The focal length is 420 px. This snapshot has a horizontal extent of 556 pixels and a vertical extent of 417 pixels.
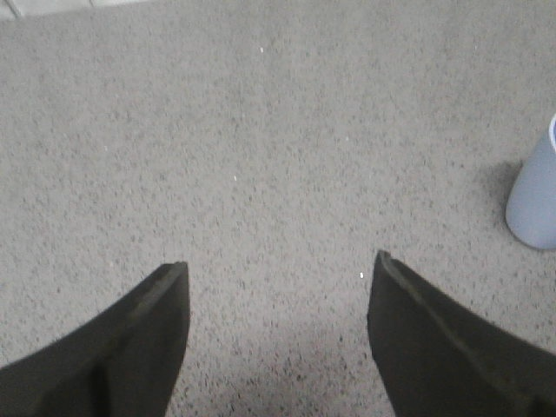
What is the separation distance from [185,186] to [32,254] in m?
0.137

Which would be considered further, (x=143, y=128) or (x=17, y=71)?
(x=17, y=71)

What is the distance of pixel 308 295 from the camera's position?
0.334m

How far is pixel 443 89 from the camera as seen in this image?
0.463 meters

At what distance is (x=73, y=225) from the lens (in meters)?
0.374

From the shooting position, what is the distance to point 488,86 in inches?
18.29

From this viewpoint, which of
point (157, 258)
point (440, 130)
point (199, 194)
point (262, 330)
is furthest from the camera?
point (440, 130)

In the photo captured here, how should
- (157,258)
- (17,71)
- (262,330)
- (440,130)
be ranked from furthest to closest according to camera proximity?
1. (17,71)
2. (440,130)
3. (157,258)
4. (262,330)

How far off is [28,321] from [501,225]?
1.275ft

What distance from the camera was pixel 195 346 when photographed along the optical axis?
314 millimetres

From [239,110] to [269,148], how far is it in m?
0.063

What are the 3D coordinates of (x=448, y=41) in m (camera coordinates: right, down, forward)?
(0.202, -0.176, 0.510)

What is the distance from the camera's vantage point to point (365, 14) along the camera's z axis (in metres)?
0.545

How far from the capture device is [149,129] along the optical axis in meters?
0.438

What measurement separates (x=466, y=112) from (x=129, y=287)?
36.5 cm

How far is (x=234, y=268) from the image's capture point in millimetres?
348

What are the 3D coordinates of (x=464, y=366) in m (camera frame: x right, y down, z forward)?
(0.031, 0.030, 0.072)

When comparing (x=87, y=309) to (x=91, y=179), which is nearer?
(x=87, y=309)

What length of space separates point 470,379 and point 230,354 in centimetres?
26.4

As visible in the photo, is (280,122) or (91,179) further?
(280,122)

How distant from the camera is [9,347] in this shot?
1.034 feet

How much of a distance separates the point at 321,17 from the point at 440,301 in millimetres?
512

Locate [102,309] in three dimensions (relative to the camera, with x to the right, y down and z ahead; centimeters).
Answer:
(-13.5, 9.3, 33.1)
